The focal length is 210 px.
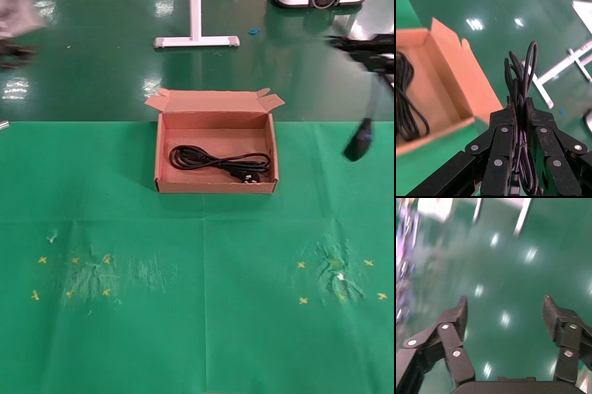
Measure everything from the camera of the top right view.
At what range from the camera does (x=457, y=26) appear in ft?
2.340

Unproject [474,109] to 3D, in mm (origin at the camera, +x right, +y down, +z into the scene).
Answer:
(-48, 28, 533)

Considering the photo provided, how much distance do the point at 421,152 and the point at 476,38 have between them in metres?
0.462

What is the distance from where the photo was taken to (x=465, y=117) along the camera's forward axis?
0.486m

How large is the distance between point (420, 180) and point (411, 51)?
0.292 m

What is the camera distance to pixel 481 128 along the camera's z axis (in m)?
0.520

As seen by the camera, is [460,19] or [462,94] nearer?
[462,94]

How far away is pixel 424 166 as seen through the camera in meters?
0.399

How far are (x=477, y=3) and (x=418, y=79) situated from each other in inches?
19.60

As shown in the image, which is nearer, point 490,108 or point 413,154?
point 413,154

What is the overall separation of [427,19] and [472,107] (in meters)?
0.348

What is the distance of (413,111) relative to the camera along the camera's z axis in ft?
1.461

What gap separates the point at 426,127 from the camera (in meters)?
0.447

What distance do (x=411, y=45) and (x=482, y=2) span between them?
47.3 cm

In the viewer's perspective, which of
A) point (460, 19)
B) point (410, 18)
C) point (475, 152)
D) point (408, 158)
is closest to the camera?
point (475, 152)

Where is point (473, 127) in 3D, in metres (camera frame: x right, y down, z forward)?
(-0.049, 0.071, 0.505)

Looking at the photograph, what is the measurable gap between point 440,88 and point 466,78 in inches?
3.78

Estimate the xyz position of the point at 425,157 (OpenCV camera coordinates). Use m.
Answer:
(-0.132, 0.114, 0.409)

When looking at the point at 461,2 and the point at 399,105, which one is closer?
the point at 399,105

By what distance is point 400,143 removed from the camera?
40.9 centimetres

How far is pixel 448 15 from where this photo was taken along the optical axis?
0.710 m

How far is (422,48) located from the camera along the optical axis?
52.1cm

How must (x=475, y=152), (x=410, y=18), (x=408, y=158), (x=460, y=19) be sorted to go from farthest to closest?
(x=460, y=19) > (x=410, y=18) > (x=408, y=158) > (x=475, y=152)
